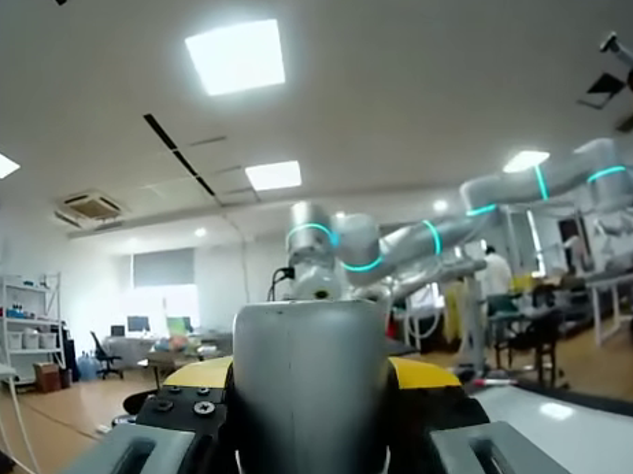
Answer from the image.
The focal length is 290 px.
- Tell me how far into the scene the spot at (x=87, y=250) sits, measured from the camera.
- 398.8 cm.
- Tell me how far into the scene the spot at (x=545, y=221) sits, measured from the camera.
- 394.0 cm.
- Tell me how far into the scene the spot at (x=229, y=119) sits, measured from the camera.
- 228.1 cm.
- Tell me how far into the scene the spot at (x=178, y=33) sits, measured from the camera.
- 131.5 cm.
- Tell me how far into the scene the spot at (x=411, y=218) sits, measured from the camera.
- 527.2 cm.
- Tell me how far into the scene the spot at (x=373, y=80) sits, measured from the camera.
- 201.9 cm.
